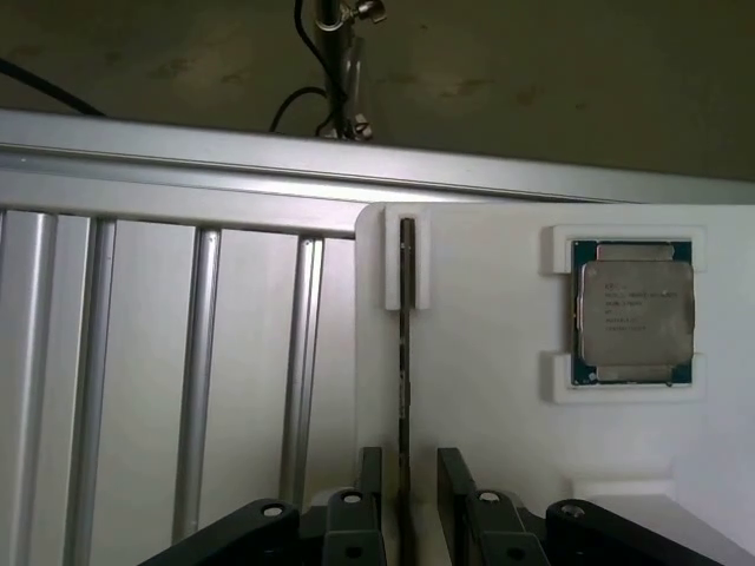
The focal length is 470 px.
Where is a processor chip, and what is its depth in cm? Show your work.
Location: (632, 285)
Opposite edges: (633, 382), (634, 242)
Size in the image = sqrt((634 - 633)**2 + (382 - 242)**2) = 140 px
True size ~ 5.0 cm
Depth = focal length * true size / size in the image = 470 * 5.0 / 140 = 16.8 cm
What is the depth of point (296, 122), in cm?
103.1
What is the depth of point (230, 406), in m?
0.18
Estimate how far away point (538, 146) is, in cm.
106.1
